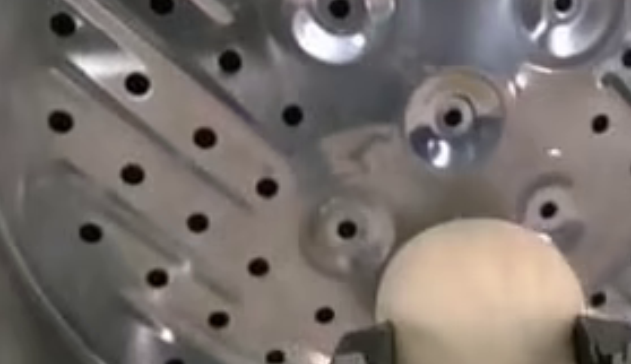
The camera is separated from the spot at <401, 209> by 25 centimetres.
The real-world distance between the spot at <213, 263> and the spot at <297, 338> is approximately 4 centimetres.
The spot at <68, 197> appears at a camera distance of 23 centimetres.
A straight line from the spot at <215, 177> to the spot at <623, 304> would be 16 centimetres long.
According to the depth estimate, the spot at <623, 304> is 27 centimetres from the camera.
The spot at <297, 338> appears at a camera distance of 27 centimetres.
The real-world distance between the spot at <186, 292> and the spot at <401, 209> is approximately 7 centimetres.
